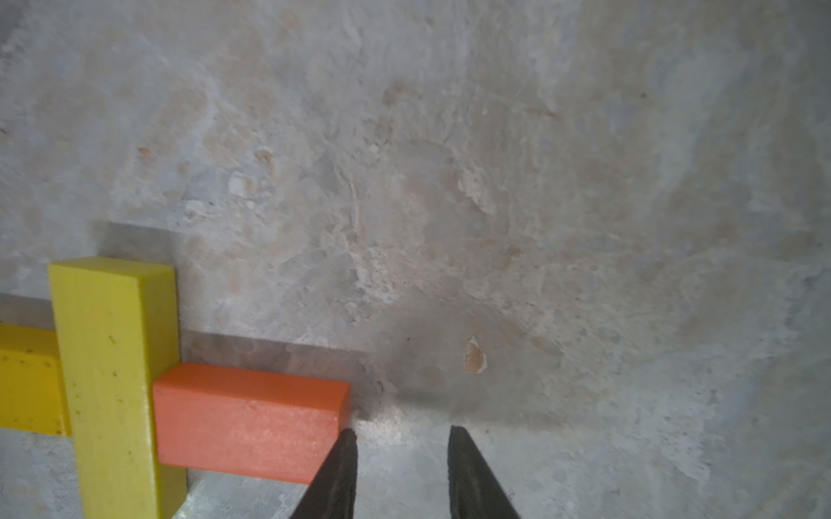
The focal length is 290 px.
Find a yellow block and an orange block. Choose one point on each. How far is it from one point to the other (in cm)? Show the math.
Yellow block: at (114, 298), depth ≈ 8.9 cm
Orange block: at (246, 422), depth ≈ 9.4 cm
Gap across the image ≈ 5.4 cm
Depth gap = 9.4 - 8.9 = 0.5 cm
Total distance = sqrt(gap across the image^2 + depth gap^2) = sqrt(5.4^2 + 0.5^2) = 5.4 cm
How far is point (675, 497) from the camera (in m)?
0.106
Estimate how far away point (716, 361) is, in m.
0.096
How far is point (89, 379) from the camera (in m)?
0.096
